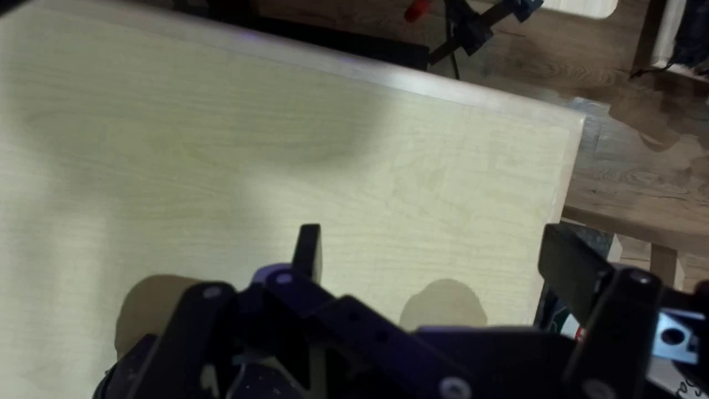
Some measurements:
### Estimate depth: the surface at (610, 18). Round it. Don't use digits.
one hundred twenty-nine centimetres

### Estimate depth: the surface at (175, 295). Round it. Don't use digits.
forty-two centimetres

### Estimate depth: the surface at (514, 234). Round it. Don't use digits.
forty-seven centimetres

### Estimate depth: the surface at (431, 352). Round it. Don't use digits.
eight centimetres

### Estimate depth: the surface at (432, 183). Round it. Don't use digits.
forty-four centimetres

